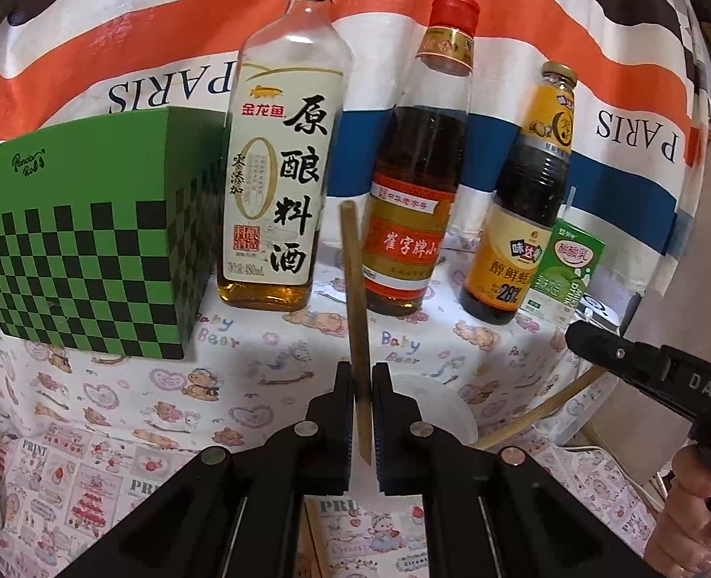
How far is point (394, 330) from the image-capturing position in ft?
0.698

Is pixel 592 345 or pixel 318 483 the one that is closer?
pixel 318 483

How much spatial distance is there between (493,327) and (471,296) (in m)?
0.035

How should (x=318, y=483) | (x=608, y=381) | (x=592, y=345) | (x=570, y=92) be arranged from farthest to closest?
1. (x=608, y=381)
2. (x=570, y=92)
3. (x=592, y=345)
4. (x=318, y=483)

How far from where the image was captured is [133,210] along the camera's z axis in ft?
0.326

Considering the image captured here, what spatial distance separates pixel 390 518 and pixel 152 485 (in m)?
0.214

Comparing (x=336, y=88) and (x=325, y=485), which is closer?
(x=325, y=485)

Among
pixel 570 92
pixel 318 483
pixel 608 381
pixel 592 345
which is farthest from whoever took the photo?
pixel 608 381

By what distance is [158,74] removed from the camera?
16.5 cm

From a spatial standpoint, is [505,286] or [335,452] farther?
[505,286]

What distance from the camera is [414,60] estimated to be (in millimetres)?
160

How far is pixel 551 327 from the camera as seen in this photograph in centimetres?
26.9

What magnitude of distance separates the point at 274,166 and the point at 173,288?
0.282 feet

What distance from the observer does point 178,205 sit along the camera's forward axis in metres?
0.120

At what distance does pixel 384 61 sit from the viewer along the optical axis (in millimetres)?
160

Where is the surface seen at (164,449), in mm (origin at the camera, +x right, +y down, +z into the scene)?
(-182, 152, 212)

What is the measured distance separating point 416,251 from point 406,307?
0.157ft

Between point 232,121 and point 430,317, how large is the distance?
0.666ft

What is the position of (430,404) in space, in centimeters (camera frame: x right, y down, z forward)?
(6.0, 9.3, 22.3)

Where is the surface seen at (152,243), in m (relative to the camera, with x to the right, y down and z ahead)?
(-0.090, -0.020, 0.110)

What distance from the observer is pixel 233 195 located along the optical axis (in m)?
0.160

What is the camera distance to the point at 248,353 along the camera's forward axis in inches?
7.12

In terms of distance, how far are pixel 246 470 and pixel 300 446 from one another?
1.7 centimetres
